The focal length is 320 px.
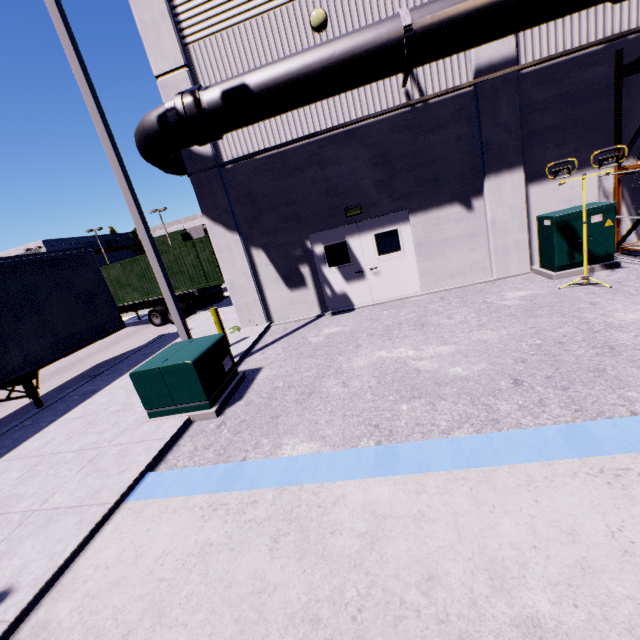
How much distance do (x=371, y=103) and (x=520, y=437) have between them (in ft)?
28.3

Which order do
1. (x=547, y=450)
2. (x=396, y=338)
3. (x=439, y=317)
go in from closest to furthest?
(x=547, y=450)
(x=396, y=338)
(x=439, y=317)

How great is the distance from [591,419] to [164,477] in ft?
17.6

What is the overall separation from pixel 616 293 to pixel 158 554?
878 cm

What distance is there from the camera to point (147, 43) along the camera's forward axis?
335 inches

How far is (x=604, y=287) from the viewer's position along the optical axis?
6883mm

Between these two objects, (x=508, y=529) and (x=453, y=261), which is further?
(x=453, y=261)

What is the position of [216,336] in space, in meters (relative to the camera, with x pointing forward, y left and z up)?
(6.59, 2.13, -0.34)

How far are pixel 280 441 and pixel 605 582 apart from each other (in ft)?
11.5

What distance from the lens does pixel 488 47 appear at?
24.9ft

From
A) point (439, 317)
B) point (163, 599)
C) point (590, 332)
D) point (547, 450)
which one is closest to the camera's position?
point (163, 599)

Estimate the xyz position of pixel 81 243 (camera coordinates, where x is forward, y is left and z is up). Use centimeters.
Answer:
(5634, 4199, 1347)

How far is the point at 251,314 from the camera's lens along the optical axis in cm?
1060

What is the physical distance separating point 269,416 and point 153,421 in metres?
2.32

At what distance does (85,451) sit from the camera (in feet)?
18.0

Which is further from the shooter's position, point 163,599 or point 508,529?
point 163,599

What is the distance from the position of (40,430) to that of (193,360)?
4.35 m

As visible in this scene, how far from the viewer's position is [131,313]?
25.2m

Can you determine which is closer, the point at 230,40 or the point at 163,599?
the point at 163,599

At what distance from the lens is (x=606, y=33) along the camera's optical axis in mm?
7402

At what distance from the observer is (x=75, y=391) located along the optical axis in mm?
8836

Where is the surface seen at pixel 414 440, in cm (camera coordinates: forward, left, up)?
(396, -117, -149)

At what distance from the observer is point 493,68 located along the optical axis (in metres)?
7.71
